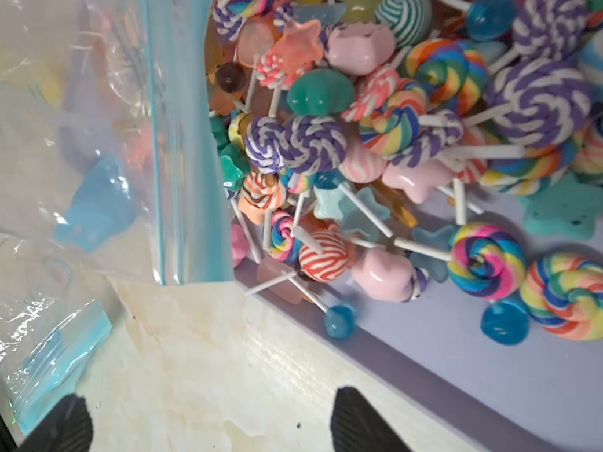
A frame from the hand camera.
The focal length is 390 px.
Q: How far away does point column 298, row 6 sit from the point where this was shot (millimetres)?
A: Around 161 mm.
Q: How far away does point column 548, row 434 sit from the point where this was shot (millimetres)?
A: Around 175 mm.
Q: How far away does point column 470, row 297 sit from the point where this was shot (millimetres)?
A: Around 182 mm.
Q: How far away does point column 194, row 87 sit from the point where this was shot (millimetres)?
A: Around 122 mm.
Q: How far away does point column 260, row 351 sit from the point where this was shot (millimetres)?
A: Around 232 mm.
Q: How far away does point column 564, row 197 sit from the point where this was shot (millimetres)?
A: Around 155 mm.
